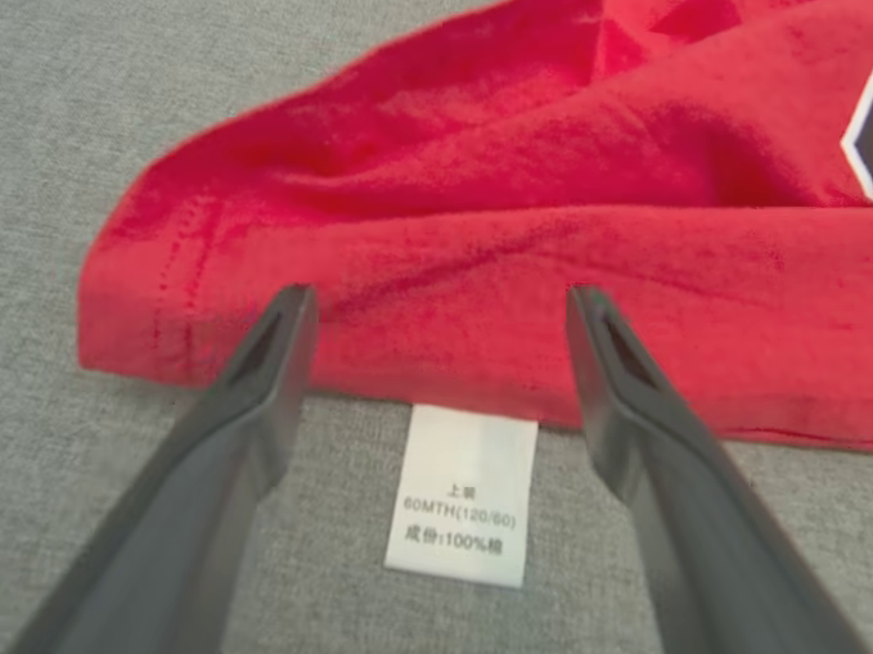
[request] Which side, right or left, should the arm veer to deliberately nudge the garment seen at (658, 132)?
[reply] right
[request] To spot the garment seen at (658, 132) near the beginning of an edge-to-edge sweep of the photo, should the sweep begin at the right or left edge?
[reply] right
